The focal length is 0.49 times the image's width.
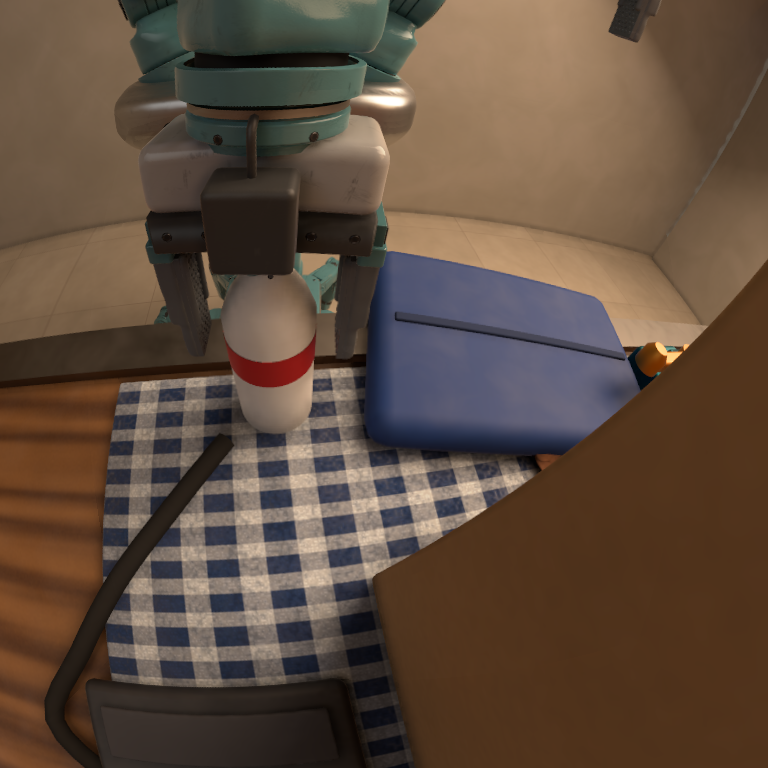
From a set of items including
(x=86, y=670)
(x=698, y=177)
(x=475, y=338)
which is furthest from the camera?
(x=698, y=177)

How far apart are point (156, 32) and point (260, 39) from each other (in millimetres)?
548

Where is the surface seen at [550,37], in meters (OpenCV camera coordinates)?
(0.773, -1.609, 1.099)

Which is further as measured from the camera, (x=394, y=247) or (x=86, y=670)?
(x=394, y=247)

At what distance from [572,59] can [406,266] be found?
1.912 metres

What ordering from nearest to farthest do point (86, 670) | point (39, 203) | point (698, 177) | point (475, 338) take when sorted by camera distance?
point (86, 670) → point (475, 338) → point (39, 203) → point (698, 177)

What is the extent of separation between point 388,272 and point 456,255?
5.075 feet

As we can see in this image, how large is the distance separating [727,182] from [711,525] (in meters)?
3.204

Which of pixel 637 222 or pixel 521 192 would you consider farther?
pixel 637 222

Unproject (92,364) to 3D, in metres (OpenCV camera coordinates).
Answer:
(-0.259, -0.017, 0.265)

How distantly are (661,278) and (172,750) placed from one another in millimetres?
3328

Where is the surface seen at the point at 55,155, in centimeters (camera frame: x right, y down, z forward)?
(-155.2, -108.0, 105.8)

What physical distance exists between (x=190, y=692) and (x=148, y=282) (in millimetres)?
1568

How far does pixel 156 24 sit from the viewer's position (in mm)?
289

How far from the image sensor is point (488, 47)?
1.159 meters

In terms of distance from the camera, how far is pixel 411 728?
15.6 centimetres

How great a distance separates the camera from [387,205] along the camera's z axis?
1859 mm

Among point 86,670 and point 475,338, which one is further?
point 475,338

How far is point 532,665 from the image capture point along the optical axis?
0.062 m

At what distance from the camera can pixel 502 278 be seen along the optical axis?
0.385 m

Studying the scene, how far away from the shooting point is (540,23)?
103.9cm

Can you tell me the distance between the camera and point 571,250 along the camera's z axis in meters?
2.108

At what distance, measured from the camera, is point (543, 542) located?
2.47 inches
